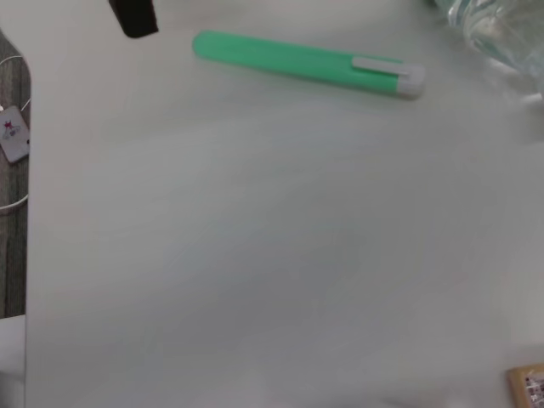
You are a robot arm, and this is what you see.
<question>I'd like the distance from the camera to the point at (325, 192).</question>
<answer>25.5 cm or so.</answer>
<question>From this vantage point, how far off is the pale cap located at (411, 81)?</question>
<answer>It's 26.9 cm away.</answer>
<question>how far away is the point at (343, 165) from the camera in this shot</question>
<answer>The camera is 25.9 cm from the point at (343, 165).</answer>
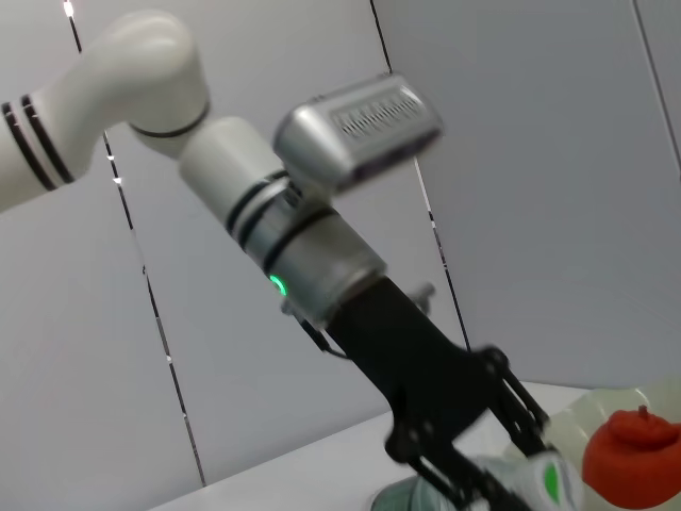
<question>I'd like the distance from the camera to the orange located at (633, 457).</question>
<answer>42.1 cm or so.</answer>
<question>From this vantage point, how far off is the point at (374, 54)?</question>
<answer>It's 93.6 cm away.</answer>
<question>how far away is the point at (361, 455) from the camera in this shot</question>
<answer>The camera is 75.5 cm from the point at (361, 455).</answer>
